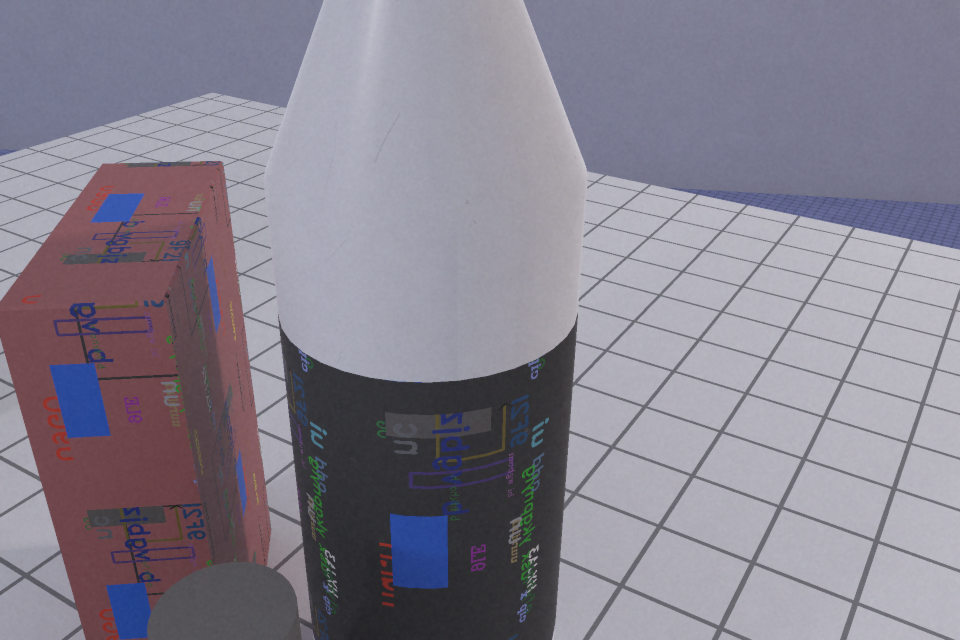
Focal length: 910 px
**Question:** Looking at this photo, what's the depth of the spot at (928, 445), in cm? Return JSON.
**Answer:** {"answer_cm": 43}

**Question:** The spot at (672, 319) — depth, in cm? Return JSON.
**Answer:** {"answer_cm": 54}

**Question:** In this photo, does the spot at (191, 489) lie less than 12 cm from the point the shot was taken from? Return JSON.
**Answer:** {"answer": false}

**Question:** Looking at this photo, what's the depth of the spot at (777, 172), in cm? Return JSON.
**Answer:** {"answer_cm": 315}

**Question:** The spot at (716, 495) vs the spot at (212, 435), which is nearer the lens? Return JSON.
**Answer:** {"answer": "spot at (212, 435)"}

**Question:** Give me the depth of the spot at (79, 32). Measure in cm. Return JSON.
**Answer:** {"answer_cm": 324}

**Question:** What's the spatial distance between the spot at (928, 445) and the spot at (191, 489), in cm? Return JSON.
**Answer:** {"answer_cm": 35}

